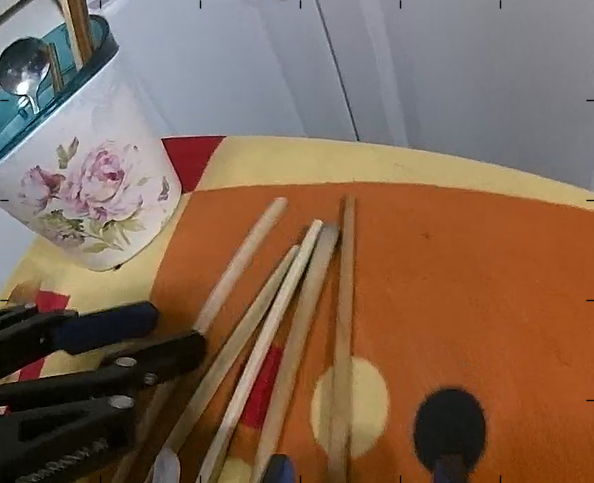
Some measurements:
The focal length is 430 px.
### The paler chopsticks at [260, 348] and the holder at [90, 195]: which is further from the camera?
Probably the holder.

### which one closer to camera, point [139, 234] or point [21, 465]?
That's point [21, 465].

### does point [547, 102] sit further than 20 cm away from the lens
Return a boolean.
true

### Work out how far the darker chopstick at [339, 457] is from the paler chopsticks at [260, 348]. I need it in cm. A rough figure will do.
Approximately 6 cm.

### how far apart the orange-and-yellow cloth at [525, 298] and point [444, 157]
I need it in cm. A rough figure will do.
approx 10 cm

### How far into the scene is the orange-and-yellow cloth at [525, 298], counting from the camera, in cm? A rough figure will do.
16 cm, roughly.

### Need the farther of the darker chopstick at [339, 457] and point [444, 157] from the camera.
It's point [444, 157].

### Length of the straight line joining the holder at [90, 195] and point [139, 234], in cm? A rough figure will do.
It's about 5 cm.

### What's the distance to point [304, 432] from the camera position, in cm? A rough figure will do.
Somewhere near 15 cm.

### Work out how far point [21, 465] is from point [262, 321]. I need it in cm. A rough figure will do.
My estimate is 12 cm.

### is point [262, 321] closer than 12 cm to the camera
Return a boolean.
false

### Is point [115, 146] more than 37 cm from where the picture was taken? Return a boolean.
false

